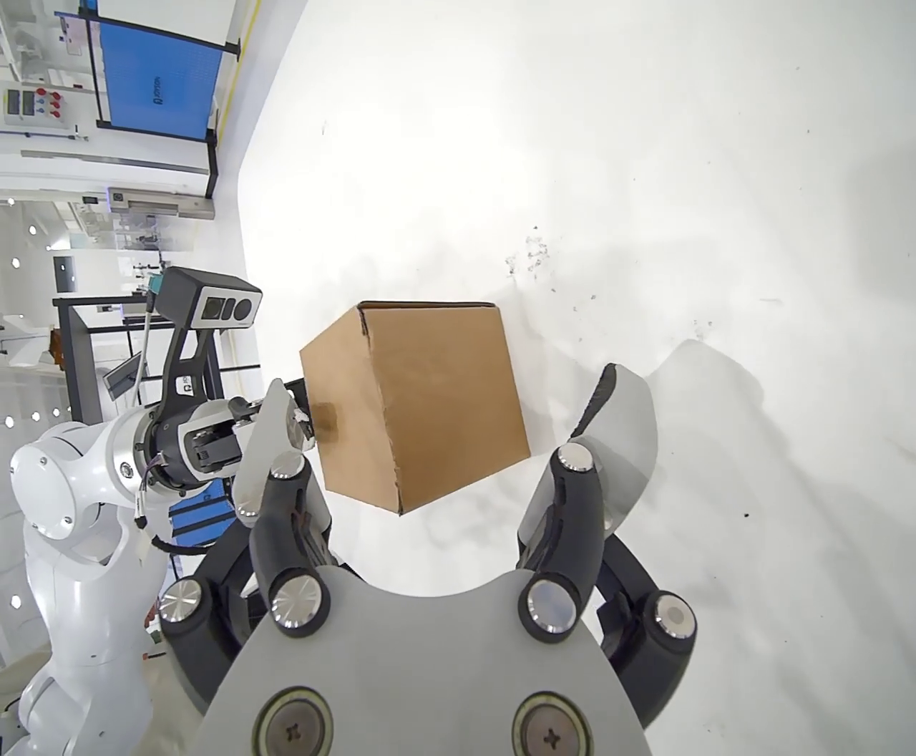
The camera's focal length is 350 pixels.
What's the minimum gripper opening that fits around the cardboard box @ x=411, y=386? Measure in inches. 4.3 in.
